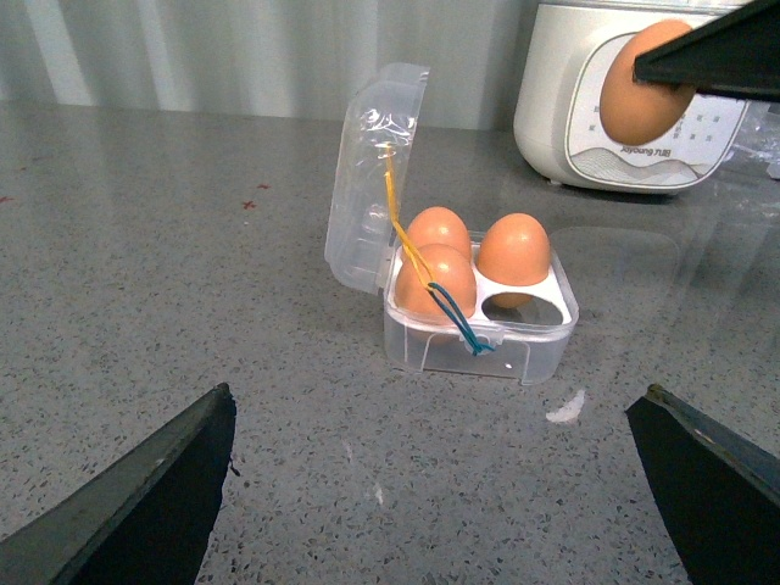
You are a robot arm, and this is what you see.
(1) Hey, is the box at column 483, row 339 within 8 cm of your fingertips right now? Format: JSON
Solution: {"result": false}
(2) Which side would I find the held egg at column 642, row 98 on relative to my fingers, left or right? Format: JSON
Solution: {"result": "right"}
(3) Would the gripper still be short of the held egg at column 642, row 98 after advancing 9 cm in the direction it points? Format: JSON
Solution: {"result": true}
